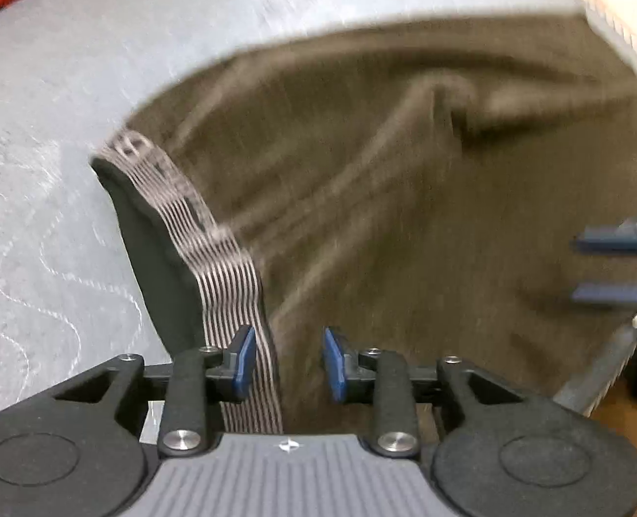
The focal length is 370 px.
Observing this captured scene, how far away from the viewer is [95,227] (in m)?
0.268

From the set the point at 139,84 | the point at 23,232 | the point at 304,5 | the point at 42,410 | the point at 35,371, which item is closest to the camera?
the point at 42,410

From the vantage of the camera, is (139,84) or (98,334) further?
(139,84)

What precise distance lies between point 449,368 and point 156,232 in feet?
0.647

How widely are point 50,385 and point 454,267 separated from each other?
13.12 inches

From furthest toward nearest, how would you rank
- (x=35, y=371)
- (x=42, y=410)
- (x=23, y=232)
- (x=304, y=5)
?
1. (x=304, y=5)
2. (x=23, y=232)
3. (x=35, y=371)
4. (x=42, y=410)

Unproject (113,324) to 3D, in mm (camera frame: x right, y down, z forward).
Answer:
(-154, 51, 243)

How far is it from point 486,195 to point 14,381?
43.8 centimetres

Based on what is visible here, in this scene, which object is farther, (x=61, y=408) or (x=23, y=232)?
(x=23, y=232)

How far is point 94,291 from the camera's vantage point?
0.250m

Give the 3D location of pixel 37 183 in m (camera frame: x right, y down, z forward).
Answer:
(-0.272, -0.073, 0.276)

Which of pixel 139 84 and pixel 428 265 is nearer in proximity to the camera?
pixel 428 265

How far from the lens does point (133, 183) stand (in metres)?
0.219

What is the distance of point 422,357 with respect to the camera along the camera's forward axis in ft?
0.827

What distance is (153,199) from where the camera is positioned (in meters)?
0.220

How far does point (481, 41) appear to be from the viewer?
37.3 centimetres

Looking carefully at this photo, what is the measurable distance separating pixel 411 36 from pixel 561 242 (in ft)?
0.900

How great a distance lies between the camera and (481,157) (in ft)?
1.033

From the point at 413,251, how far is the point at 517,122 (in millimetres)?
215

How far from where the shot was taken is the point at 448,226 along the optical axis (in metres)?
0.285

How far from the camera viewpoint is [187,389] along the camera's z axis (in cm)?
8.2

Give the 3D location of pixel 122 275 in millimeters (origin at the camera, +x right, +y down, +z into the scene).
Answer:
(-153, 14, 258)

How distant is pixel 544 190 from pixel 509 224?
2.85 inches
